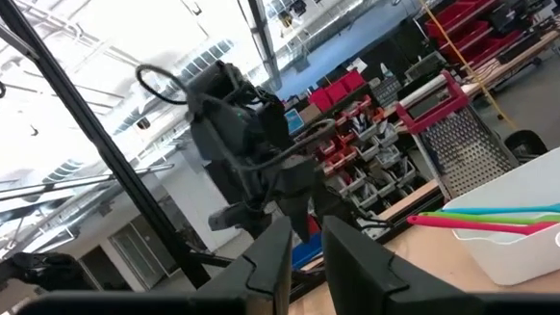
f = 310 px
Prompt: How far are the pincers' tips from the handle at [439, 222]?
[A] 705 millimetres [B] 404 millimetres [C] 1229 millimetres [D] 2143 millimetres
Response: [B]

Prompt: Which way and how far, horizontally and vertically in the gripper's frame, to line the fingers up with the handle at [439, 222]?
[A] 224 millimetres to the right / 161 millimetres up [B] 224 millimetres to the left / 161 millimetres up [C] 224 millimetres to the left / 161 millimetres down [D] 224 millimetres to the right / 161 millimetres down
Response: [D]

